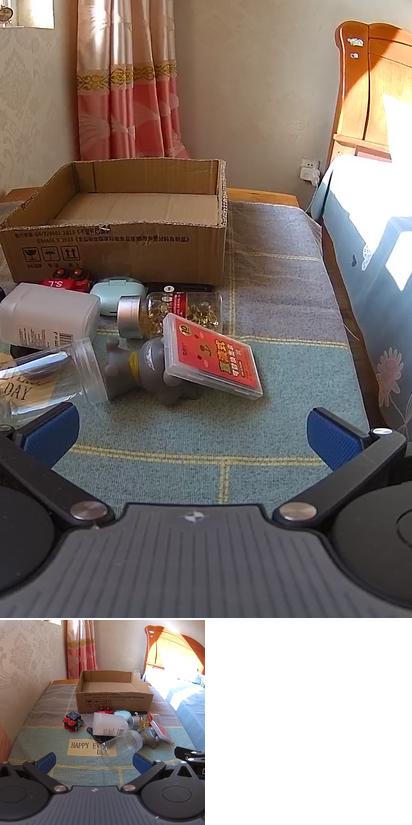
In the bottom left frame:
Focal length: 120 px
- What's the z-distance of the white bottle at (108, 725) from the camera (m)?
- Approx. 0.277 metres.
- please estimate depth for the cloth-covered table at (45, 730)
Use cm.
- Approx. 32.1 centimetres.
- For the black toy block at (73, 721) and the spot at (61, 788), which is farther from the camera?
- The black toy block at (73, 721).
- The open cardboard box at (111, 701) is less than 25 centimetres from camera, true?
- Nope.
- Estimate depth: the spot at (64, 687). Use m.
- Approx. 0.521 metres.
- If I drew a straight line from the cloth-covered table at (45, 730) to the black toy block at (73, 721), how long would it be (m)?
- Approx. 0.095 metres.
